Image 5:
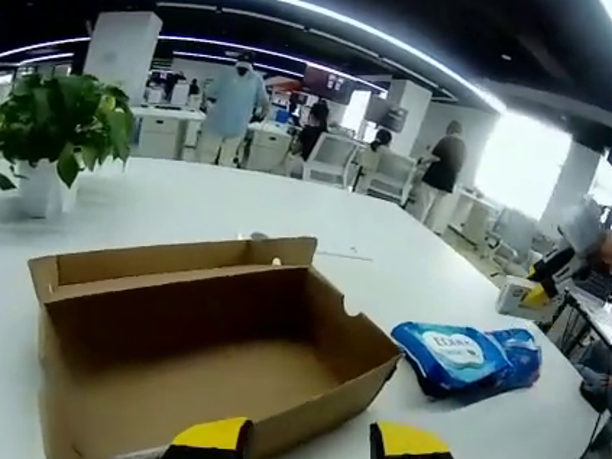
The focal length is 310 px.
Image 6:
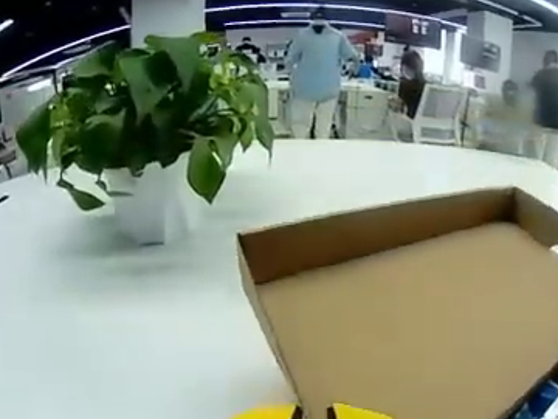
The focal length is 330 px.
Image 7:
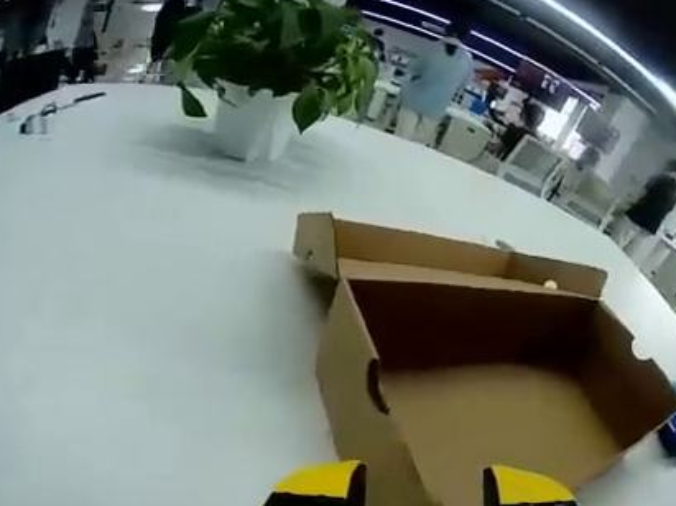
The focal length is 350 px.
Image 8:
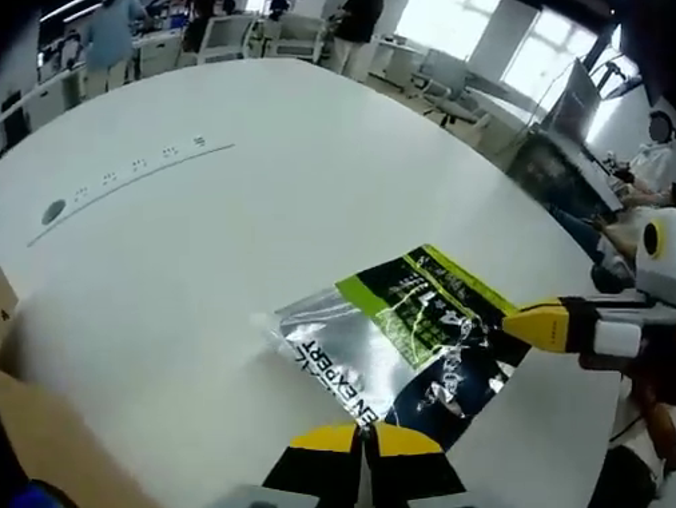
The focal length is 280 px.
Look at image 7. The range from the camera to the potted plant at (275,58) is 416 mm.
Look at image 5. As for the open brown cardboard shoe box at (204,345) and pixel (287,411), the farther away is the open brown cardboard shoe box at (204,345).
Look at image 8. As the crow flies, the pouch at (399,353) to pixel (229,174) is 249 mm.
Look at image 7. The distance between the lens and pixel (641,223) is 2246 mm.
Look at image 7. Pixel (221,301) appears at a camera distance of 288 mm.
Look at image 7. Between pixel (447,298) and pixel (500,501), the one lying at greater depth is pixel (447,298).
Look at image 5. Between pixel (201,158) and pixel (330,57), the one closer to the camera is pixel (201,158).
